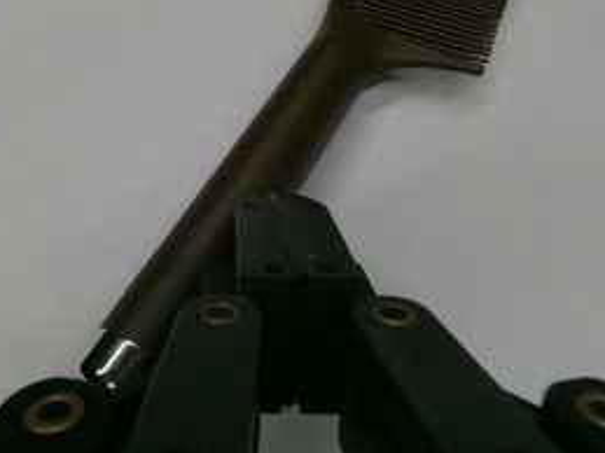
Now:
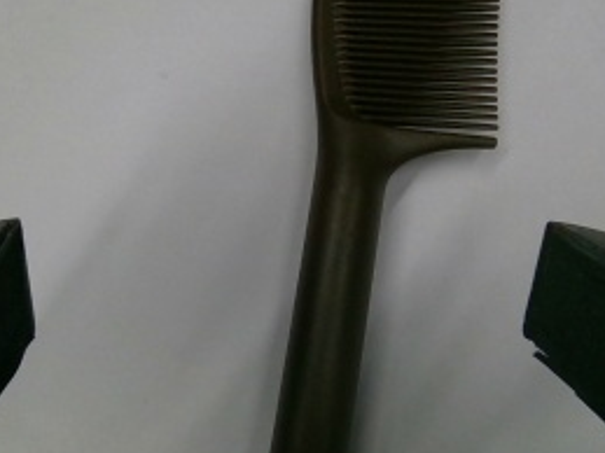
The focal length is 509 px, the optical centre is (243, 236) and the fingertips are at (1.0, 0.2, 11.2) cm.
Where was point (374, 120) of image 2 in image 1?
[378, 23]
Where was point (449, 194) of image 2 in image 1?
[421, 121]
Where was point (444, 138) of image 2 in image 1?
[437, 55]
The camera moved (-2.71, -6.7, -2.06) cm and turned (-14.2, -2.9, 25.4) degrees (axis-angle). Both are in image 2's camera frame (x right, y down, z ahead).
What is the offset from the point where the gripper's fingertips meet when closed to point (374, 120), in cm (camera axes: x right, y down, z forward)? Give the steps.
Match in image 1: (378, 23)
Lens distortion: small
Corrected for the turn = (378, 23) rotated by (14.2, 2.9, -25.4) degrees = (275, -200)
Disparity in y = -200 - 120 = -320 px
Pixels from centre = -200 - 236 = -436 px
Depth = (focal length · move down - pixels from centre · move ahead) / disparity = (509 · (-6.7) - (-436) · (-2.06)) / (-320) = (-3410.3 - 898.16) / (-320) = -4308.46 / (-320) = 13.5 cm
Right of the camera = (x - centre x) · depth / focal length = (374 - 243) · 13.5 / 509 = 3.5 cm
Down from the camera = (y - centre y) · depth / focal length = (120 - 236) · 13.5 / 509 = -3.1 cm
From the fingertips = (right, down, depth) - fingertips = (3.5, -3.1, 13.5) - (1.0, 0.2, 11.2) = (2.5, -3.3, 2.3) cm
Would closing now pinch that exact spot? no
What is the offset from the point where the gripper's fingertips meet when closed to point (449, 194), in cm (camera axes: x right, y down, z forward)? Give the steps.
Match in image 1: (421, 121)
Lens distortion: small
Corrected for the turn = (421, 121) rotated by (14.2, 2.9, -25.4) degrees = (366, -106)
Disparity in y = -106 - 194 = -300 px
Pixels from centre = -106 - 236 = -342 px
Depth = (focal length · move down - pixels from centre · move ahead) / disparity = (509 · (-6.7) - (-342) · (-2.06)) / (-300) = (-3410.3 - 704.52) / (-300) = -4114.82 / (-300) = 13.7 cm
Right of the camera = (x - centre x) · depth / focal length = (449 - 243) · 13.7 / 509 = 5.5 cm
Down from the camera = (y - centre y) · depth / focal length = (194 - 236) · 13.7 / 509 = -1.1 cm
From the fingertips = (right, down, depth) - fingertips = (5.5, -1.1, 13.7) - (1.0, 0.2, 11.2) = (4.5, -1.3, 2.5) cm
Would closing now pinch that exact spot? no
